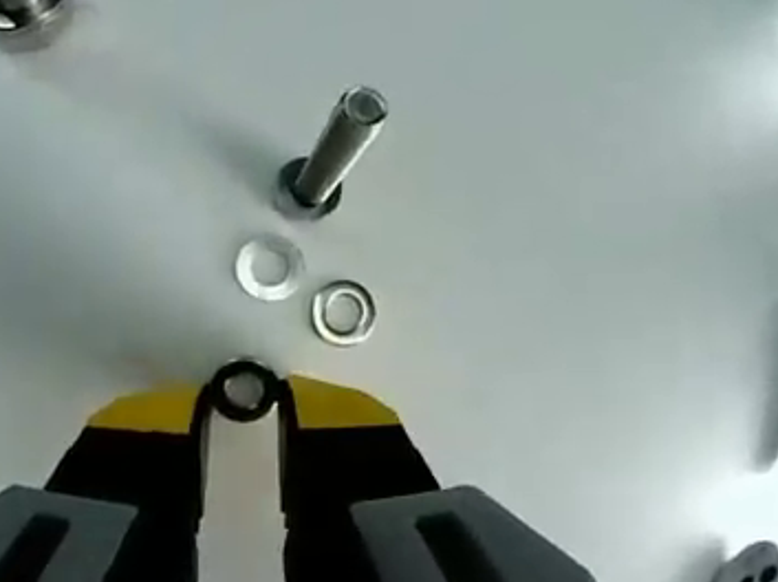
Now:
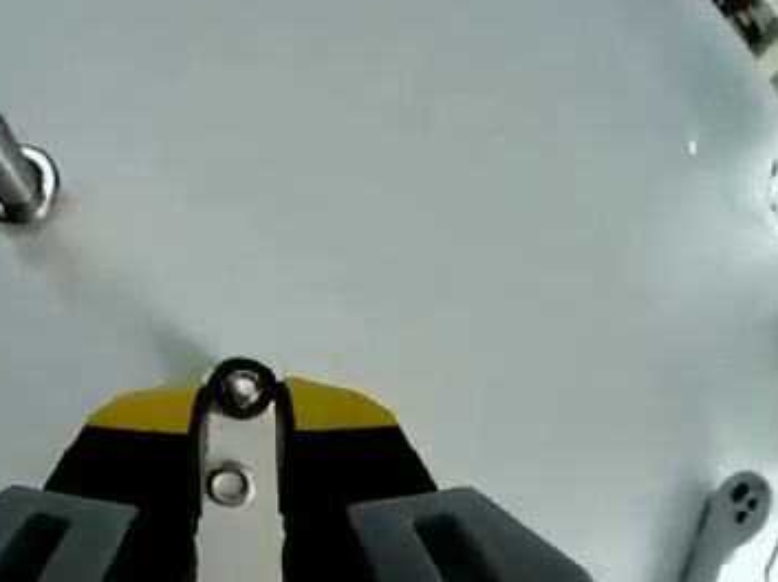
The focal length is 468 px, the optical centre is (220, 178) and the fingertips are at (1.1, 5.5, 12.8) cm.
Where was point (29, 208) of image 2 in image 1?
[34, 12]
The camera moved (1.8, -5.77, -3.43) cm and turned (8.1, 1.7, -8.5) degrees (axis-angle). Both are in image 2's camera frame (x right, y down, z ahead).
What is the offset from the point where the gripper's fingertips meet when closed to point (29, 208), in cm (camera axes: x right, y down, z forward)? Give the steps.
Match in image 1: (34, 12)
Lens distortion: too large to triangulate
Estimated depth: about 18.1 cm
Right of the camera: about -7.9 cm
Down from the camera: about 1.2 cm
From the fingertips = (right, down, depth) - fingertips = (-7.9, 1.2, 18.1) - (1.1, 5.5, 12.8) = (-9.0, -4.3, 5.3) cm
Between the fingers? no
